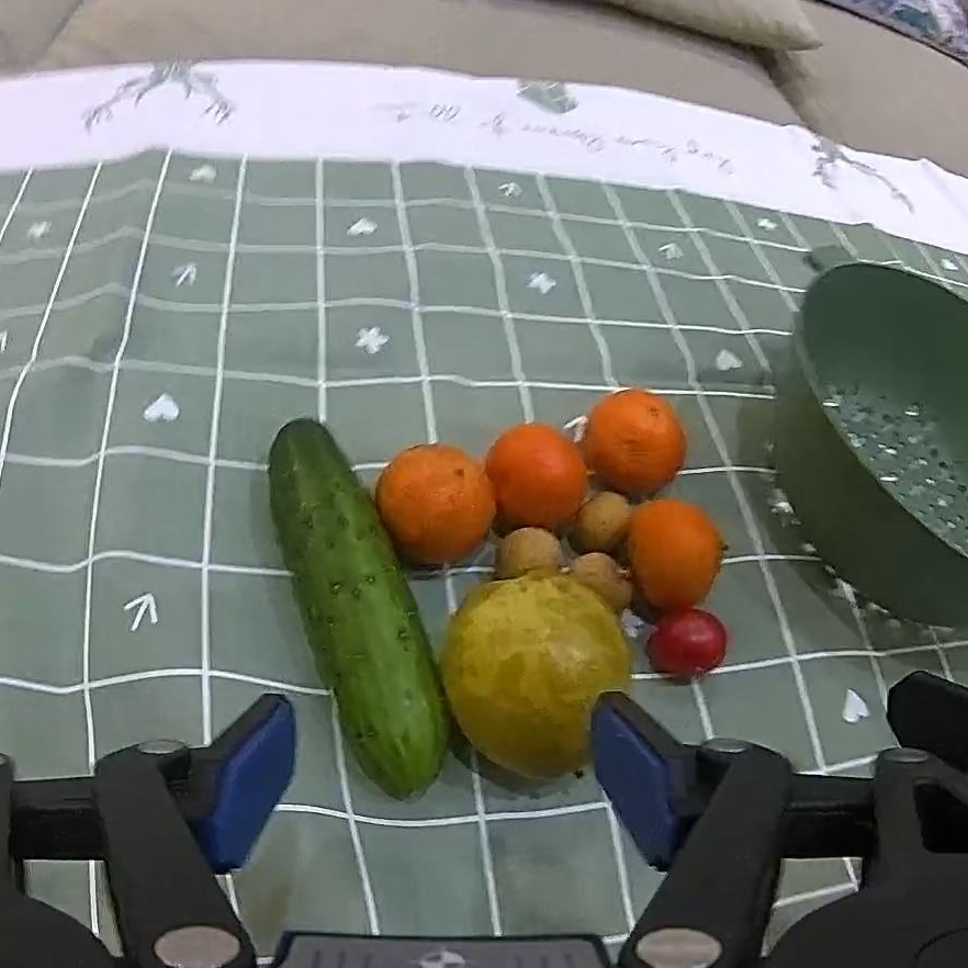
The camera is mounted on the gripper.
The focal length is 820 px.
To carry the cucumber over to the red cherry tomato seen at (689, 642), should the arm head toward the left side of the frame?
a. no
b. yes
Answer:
a.
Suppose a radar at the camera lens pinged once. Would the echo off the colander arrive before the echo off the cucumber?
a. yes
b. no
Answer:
b.
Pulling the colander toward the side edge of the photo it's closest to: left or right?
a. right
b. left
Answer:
a.
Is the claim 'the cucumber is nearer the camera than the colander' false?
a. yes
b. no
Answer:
b.
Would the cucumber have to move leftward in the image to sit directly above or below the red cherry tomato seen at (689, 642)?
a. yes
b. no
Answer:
b.
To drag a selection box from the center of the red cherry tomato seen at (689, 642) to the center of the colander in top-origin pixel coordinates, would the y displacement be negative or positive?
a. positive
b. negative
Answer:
b.
